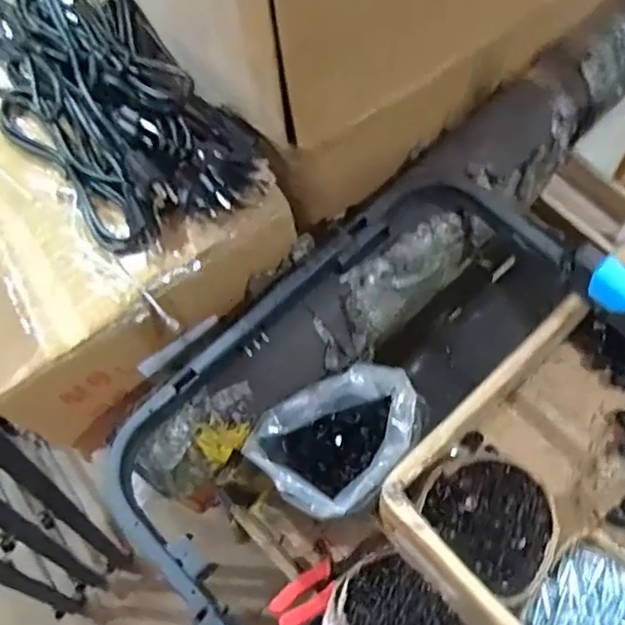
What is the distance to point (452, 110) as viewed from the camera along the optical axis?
0.727 meters

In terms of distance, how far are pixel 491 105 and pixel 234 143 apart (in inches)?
13.09

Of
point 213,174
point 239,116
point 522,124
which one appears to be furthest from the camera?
point 522,124

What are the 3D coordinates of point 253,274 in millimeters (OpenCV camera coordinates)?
(-58, -35, 649)

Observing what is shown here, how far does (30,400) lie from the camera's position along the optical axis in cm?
59.0

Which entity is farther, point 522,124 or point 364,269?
point 522,124

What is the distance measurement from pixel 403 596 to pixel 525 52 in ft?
2.159

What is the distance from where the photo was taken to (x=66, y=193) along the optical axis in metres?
0.632

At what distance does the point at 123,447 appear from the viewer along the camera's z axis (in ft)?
1.861

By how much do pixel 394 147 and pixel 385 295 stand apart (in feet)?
0.569

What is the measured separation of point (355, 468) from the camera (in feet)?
2.175

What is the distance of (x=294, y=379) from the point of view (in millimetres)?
647

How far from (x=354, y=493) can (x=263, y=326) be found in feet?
0.653

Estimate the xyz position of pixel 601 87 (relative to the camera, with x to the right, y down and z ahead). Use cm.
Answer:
(36.1, -27.4, 75.4)

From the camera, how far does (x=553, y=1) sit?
2.334 ft

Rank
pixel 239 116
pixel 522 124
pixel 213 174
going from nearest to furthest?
pixel 213 174 < pixel 239 116 < pixel 522 124

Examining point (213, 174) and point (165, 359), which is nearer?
point (213, 174)

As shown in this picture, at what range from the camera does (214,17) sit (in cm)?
55.3

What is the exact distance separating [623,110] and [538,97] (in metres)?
0.575

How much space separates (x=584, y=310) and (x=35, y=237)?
63.8 centimetres

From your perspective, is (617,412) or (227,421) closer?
(227,421)

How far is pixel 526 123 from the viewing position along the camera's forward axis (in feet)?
2.382

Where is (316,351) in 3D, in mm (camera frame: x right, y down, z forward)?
(7, 45, 648)
